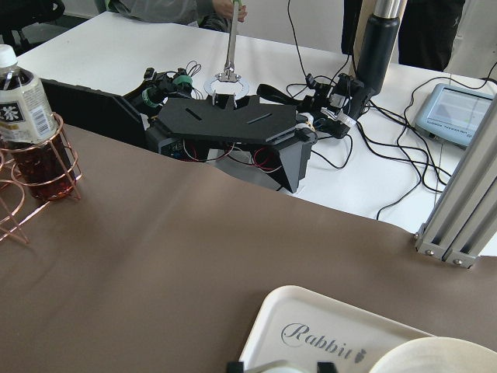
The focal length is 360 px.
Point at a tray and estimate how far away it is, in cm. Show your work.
Location: (304, 328)
Edges: (253, 326), (429, 336)
Apparent size = √((429 - 253)² + (336 - 326)²) = 176 px
Physical size ≈ 18.4 cm
Distance = focal length × physical size / apparent size = 360 × 18.4 / 176 = 37.6 cm
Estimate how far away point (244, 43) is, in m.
1.11
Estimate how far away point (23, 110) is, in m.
0.42
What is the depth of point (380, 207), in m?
0.65
